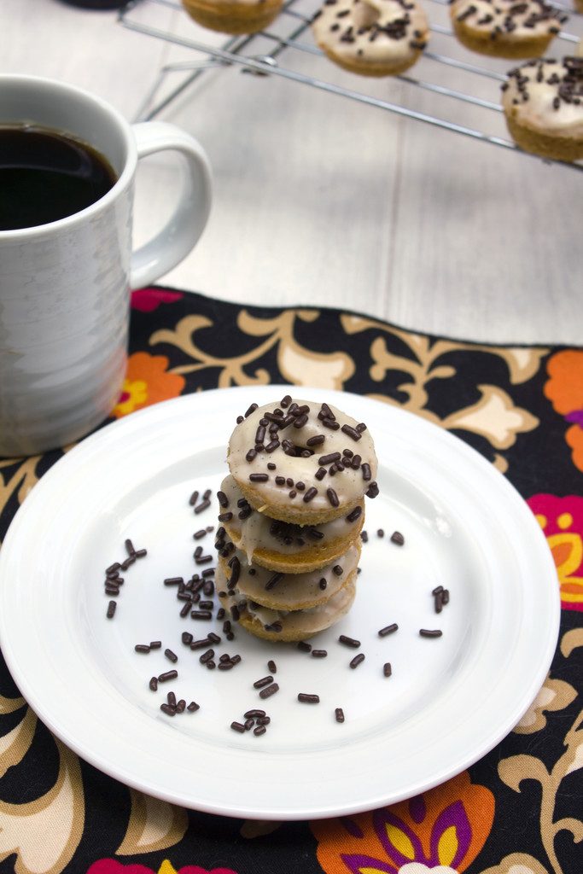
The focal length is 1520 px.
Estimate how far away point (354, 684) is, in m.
0.512
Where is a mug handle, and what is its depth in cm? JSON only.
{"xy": [185, 207], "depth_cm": 63.1}
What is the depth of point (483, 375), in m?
0.649
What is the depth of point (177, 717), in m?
0.497
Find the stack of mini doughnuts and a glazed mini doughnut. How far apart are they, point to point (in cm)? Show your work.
Stack of mini doughnuts: pixel (293, 517), depth ≈ 48.2 cm
Glazed mini doughnut: pixel (302, 462), depth ≈ 48.3 cm
Offset in the image plane ≈ 1.8 cm
Depth offset = 48.3 - 48.2 = 0.1 cm
Total distance = √(offset in the image plane² + depth offset²) = √(1.8² + 0.1²) = 1.8 cm
